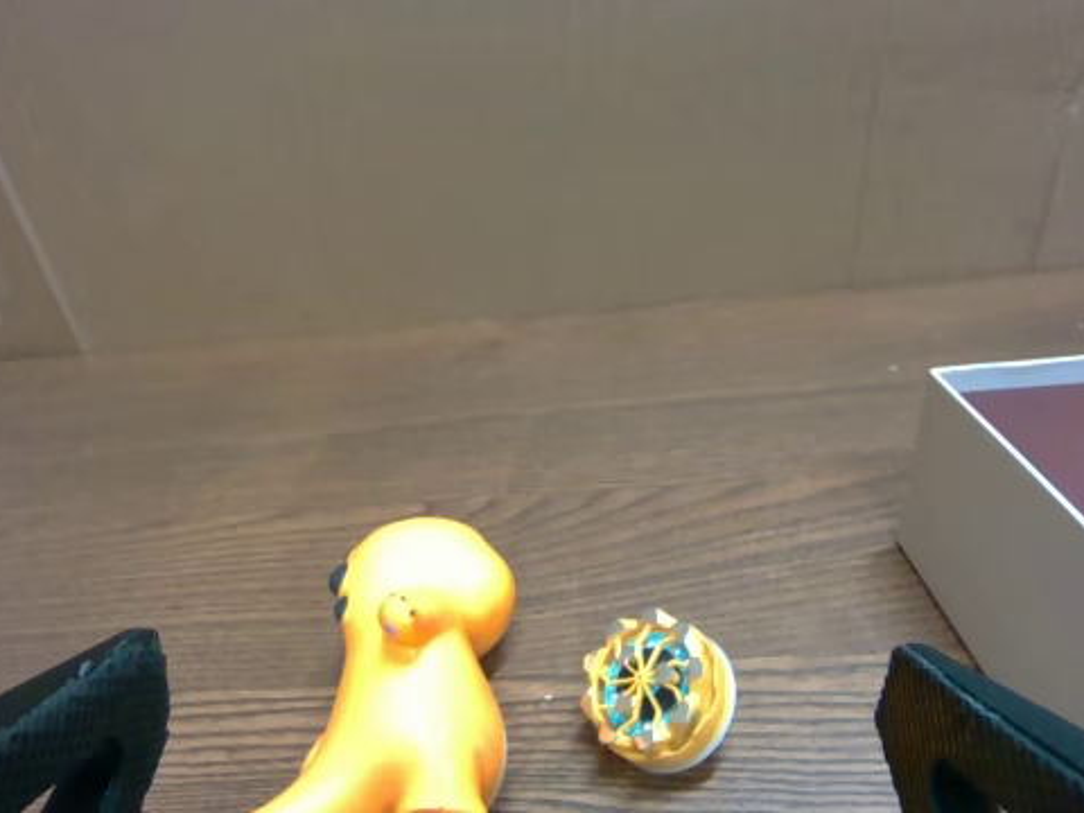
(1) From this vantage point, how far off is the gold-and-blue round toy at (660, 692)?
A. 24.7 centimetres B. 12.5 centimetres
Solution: A
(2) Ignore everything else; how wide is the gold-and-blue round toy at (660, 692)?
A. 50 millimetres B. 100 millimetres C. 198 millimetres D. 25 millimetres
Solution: A
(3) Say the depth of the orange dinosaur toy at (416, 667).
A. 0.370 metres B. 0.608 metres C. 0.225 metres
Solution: C
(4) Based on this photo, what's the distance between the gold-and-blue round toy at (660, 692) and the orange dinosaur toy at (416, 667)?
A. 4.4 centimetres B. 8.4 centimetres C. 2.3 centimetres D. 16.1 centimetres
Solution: B
